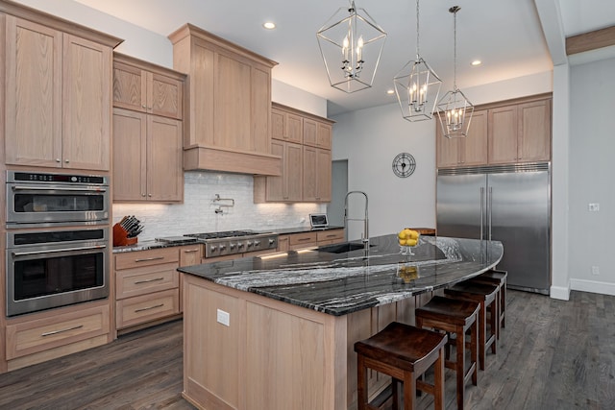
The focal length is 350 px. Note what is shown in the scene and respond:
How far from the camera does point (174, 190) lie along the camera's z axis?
399cm

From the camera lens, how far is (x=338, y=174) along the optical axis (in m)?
8.15

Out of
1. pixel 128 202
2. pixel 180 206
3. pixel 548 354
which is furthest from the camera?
pixel 180 206

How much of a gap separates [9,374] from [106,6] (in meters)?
3.34

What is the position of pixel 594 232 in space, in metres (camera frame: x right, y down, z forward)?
(4.06, 0.39, 4.95)

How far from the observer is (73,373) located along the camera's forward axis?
2658 mm

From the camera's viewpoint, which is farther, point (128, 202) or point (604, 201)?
point (604, 201)

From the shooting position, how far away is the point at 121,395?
7.73ft

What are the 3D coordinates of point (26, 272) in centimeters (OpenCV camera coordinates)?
(-219, 52, 272)

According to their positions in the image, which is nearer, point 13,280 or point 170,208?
point 13,280

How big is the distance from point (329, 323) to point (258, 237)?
301 cm

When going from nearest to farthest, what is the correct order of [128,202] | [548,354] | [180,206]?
[548,354] < [128,202] < [180,206]

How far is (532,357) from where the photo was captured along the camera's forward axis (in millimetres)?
2918

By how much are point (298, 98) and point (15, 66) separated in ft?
12.9

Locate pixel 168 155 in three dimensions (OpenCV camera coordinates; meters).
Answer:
(-1.56, -0.56, 3.92)

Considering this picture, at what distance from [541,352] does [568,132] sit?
10.3ft

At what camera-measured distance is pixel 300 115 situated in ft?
18.6

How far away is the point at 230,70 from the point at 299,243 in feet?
8.33

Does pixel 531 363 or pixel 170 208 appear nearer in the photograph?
pixel 531 363

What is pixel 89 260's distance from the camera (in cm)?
306

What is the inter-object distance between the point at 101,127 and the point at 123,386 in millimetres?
2166

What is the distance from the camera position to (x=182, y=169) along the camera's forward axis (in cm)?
405

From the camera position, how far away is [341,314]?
1430mm
